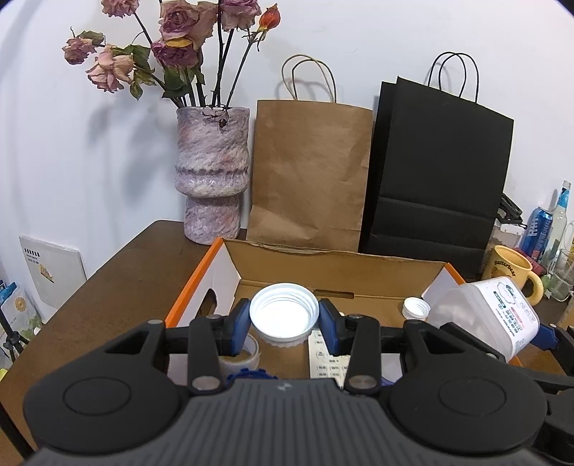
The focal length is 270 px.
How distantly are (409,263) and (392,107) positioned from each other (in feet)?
0.777

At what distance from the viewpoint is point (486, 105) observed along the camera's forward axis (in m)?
0.402

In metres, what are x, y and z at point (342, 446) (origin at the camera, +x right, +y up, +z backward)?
(0.011, -0.040, -0.039)

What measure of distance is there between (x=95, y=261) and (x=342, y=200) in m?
0.723

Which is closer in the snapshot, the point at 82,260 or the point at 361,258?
the point at 361,258

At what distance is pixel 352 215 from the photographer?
459mm

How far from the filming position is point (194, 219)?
0.454 m

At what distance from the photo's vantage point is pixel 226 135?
1.267 feet

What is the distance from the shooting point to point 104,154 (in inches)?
20.71

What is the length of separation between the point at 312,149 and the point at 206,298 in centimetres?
30.1

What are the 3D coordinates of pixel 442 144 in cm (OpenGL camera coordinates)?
(25.6, 15.4, -36.2)

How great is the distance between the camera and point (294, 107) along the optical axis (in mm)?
420

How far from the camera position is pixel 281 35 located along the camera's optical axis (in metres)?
0.399

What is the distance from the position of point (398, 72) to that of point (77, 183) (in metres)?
0.823

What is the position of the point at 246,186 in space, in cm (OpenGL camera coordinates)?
(-6.7, 9.1, -45.5)

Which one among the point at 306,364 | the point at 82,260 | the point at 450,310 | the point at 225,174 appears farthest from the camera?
the point at 82,260

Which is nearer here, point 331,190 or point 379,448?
point 379,448

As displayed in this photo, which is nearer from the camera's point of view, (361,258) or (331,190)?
(361,258)

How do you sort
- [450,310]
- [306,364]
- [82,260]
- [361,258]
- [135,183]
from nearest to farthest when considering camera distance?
[450,310] < [306,364] < [361,258] < [135,183] < [82,260]

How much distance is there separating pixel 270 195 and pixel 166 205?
0.260 metres

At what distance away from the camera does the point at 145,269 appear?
1.242ft

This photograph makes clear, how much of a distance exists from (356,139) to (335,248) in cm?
19.5

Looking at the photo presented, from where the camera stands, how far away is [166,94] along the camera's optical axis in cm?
34.7
